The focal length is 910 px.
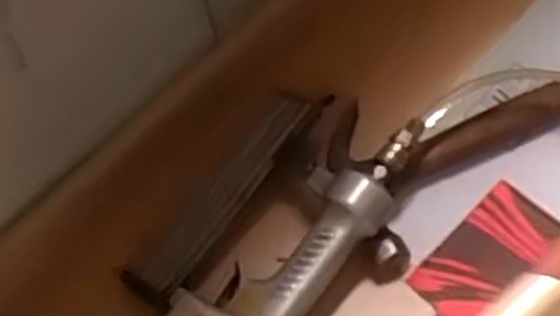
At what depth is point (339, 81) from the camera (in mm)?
851

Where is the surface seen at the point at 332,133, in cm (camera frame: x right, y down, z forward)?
(4.7, -2.2, 80.6)

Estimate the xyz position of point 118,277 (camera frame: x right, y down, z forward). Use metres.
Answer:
(-0.130, 0.097, 0.746)

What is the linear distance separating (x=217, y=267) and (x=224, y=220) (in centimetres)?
4.0

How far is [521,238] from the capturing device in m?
0.754

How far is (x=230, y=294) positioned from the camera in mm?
713

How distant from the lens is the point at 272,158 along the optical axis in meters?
0.763

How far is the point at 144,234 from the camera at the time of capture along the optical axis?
2.477 feet

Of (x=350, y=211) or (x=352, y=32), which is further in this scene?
(x=352, y=32)

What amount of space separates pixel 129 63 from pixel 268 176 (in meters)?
0.146

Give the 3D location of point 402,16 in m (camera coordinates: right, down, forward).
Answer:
(0.112, -0.131, 0.829)

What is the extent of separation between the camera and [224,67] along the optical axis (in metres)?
0.803

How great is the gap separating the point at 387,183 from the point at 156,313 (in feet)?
0.706

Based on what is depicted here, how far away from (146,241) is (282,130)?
0.145m

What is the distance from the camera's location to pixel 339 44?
83.4 centimetres

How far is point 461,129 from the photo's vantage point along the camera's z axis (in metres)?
0.792

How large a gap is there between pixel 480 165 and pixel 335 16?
0.190 m

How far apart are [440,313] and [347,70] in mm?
252

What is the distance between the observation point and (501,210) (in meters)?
0.764

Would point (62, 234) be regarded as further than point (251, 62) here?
No
